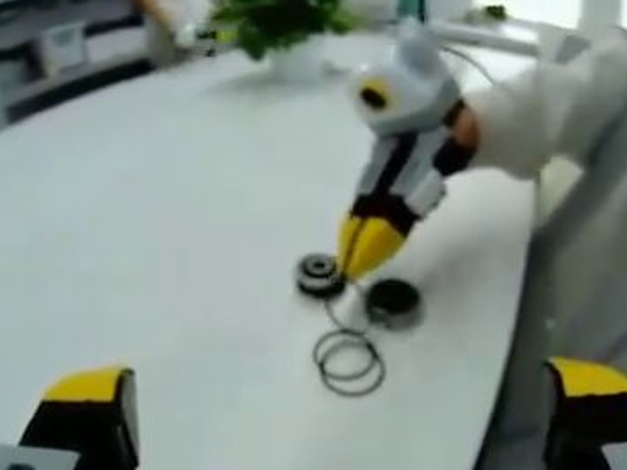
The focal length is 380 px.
The distance between the lens and pixel <309, 294> is 12.2 inches.
As the crow flies, pixel <230, 235> to pixel <464, 105> is 10.1 inches.
The straight-line distance between pixel <385, 255> and pixel <583, 294> is 6.7 inches.
A string stretched from pixel <309, 294> to pixel <604, 282> would measure 9.4 inches.
Pixel <385, 255> has a depth from the camera of 10.4 inches.
Pixel <230, 235> is at a depth of 15.2 inches.
